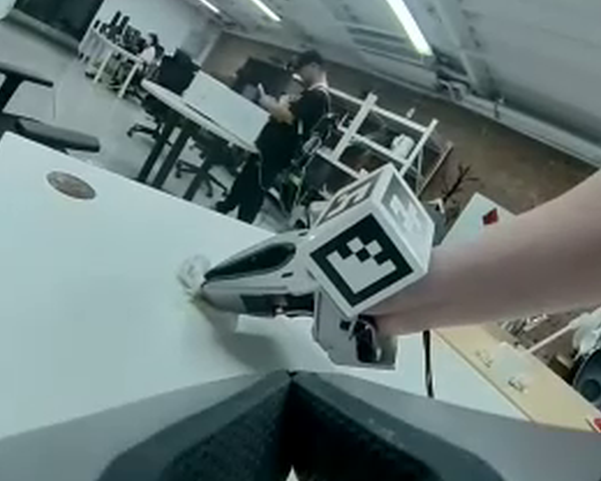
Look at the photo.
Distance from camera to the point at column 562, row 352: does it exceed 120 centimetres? Yes.
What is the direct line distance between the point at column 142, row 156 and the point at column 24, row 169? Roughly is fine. 325 centimetres.
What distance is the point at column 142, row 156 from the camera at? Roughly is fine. 320 centimetres.
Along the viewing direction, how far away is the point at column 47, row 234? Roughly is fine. 25 centimetres.
